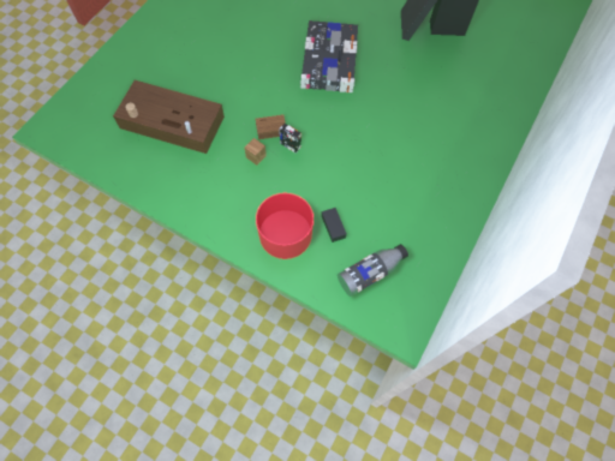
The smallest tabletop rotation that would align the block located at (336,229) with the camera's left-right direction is 71 degrees.
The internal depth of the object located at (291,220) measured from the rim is 71 mm.
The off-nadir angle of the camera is 24 degrees.
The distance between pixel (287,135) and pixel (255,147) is 74 mm.
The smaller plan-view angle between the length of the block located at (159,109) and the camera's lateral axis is 18 degrees.
